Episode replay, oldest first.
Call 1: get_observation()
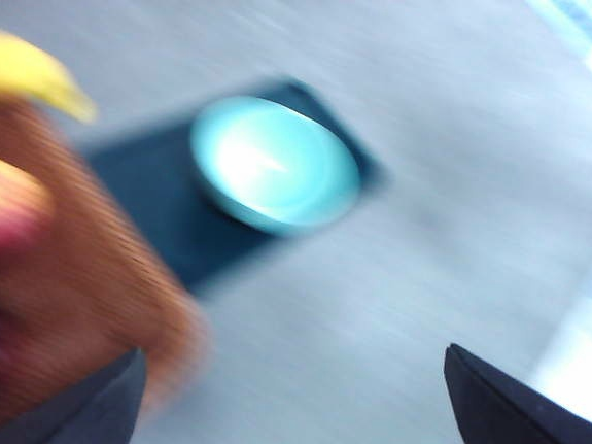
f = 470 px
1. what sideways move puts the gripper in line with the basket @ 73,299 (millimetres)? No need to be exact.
156 millimetres to the left
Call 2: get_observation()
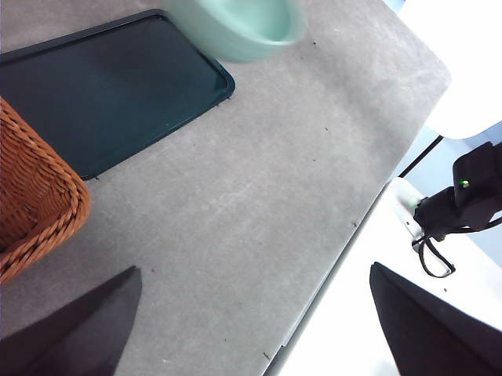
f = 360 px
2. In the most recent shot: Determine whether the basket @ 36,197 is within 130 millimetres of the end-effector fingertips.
no
